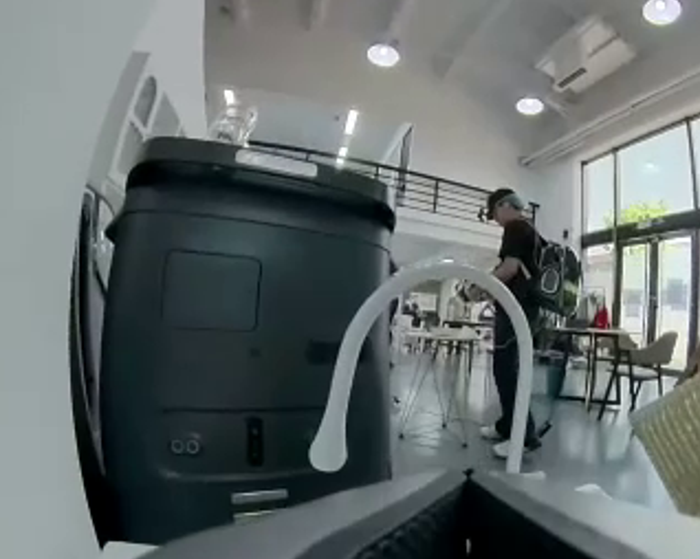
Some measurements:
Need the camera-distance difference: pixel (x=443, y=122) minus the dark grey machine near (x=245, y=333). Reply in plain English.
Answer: The camera's distance to pixel (x=443, y=122) is greater than its distance to the dark grey machine near (x=245, y=333) by 5.25 m.
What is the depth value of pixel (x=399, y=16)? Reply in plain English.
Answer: From the viewpoint of this photo, pixel (x=399, y=16) is 4.40 m away.
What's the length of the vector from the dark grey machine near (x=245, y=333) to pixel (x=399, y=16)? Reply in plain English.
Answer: The distance separating the dark grey machine near (x=245, y=333) and pixel (x=399, y=16) is roughly 5.63 m.
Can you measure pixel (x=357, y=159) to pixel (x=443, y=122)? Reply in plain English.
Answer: Going straight from pixel (x=357, y=159) to pixel (x=443, y=122) covers 1.75 m.
